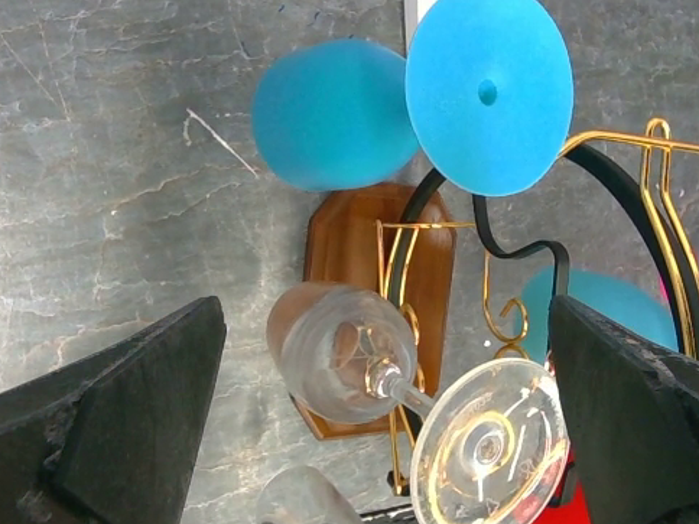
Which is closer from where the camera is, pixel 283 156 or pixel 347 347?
pixel 347 347

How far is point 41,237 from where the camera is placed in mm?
374

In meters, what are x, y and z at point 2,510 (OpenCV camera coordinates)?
(-0.040, 0.028, 0.069)

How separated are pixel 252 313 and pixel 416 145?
22.7 centimetres

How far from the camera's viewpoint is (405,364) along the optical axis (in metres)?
0.258

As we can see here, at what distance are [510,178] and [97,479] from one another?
0.523 feet

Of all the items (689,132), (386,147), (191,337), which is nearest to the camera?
(191,337)

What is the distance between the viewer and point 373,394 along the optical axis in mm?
252

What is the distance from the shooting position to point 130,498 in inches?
3.94

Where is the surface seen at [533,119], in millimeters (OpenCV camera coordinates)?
(68, -53, 202)

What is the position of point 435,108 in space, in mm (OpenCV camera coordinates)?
(29, -52, 186)

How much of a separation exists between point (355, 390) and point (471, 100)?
13.5cm

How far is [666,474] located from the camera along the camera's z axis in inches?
3.27

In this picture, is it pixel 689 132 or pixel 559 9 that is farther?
pixel 689 132

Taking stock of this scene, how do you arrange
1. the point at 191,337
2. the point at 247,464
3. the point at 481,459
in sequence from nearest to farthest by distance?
the point at 191,337
the point at 481,459
the point at 247,464

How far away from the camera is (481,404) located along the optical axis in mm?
191

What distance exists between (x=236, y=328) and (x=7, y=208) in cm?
16.9

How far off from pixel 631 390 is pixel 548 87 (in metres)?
0.140

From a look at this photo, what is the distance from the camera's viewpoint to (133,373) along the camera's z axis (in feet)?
0.331

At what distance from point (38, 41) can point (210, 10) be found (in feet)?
0.360

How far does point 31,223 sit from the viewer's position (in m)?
0.370

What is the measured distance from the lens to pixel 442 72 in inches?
7.31

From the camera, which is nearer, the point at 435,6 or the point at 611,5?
the point at 435,6
